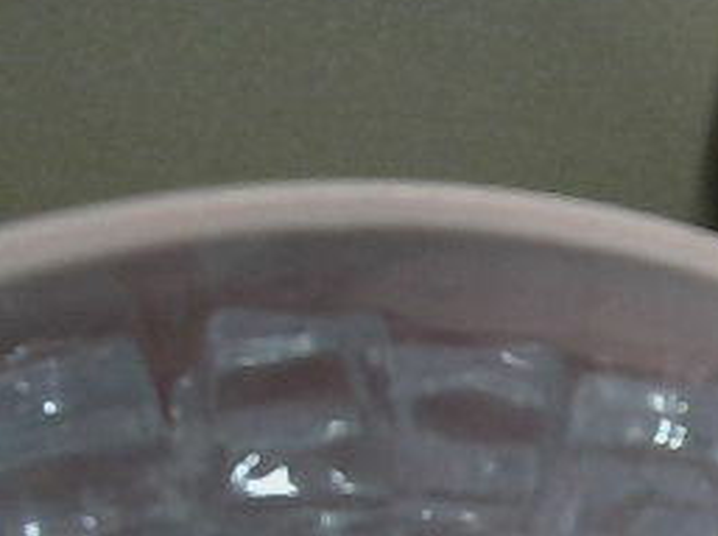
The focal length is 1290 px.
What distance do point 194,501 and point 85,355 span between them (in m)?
0.022

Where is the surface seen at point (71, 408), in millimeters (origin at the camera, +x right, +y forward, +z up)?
(-29, 133, -14)

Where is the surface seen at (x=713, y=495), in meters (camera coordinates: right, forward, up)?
(0.039, 0.139, -0.025)

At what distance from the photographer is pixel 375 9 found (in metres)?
0.198

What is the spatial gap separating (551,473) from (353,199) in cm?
5.6

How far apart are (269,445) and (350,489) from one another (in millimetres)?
11

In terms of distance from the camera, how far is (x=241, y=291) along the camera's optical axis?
120 millimetres

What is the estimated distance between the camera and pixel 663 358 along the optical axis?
0.131 metres

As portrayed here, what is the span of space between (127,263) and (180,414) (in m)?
0.041

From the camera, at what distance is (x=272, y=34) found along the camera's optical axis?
19.6cm

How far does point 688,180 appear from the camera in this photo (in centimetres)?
20.9

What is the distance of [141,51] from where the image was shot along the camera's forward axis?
0.192 m

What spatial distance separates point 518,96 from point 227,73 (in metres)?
0.044

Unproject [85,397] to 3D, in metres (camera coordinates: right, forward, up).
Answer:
(-0.027, 0.133, -0.013)

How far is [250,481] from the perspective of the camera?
14.0 centimetres

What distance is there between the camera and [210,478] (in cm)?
13.9

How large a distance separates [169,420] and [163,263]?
0.128ft

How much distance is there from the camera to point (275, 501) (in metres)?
0.141
